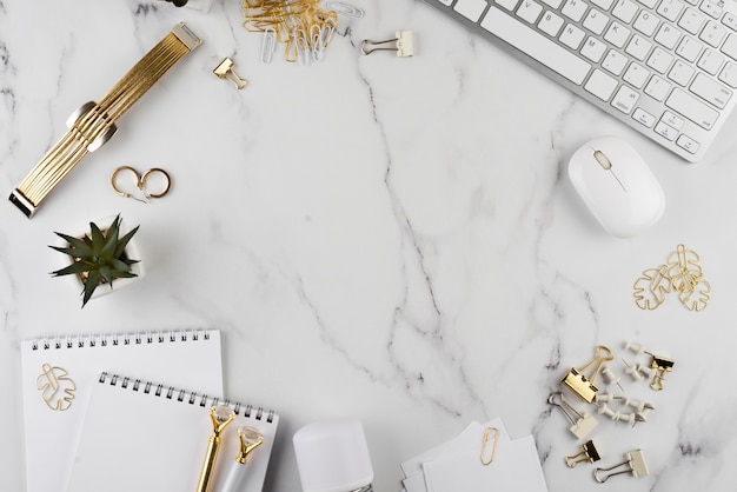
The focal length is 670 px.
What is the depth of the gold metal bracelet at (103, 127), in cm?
71.5
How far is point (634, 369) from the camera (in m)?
0.750
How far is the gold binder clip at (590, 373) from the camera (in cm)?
74.3
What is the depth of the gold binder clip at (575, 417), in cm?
75.1
